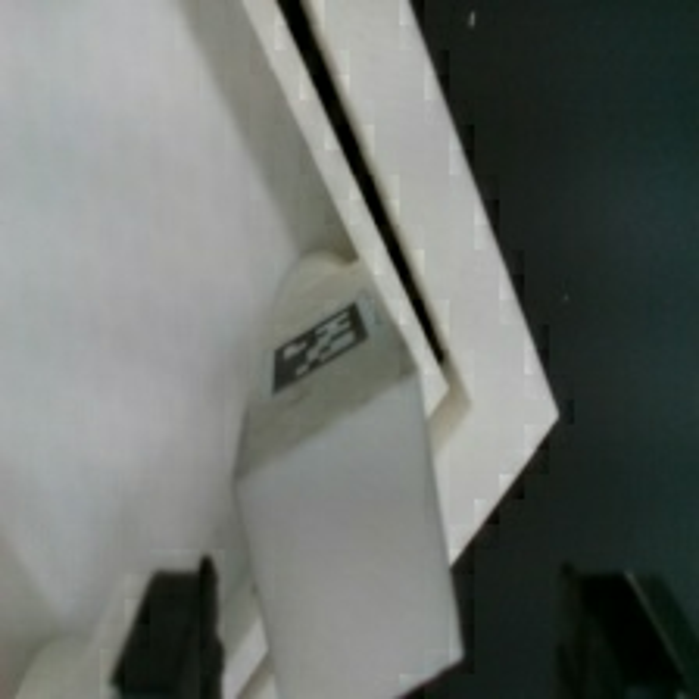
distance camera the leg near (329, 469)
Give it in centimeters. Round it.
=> 8 cm.
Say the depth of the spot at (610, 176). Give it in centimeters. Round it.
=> Depth: 17 cm.
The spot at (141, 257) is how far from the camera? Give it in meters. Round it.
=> The spot at (141, 257) sits about 0.15 m away.
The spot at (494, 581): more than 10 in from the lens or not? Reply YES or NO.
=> NO
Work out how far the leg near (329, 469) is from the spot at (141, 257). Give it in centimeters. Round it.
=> It's about 10 cm.
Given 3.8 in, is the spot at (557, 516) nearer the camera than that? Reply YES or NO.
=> NO
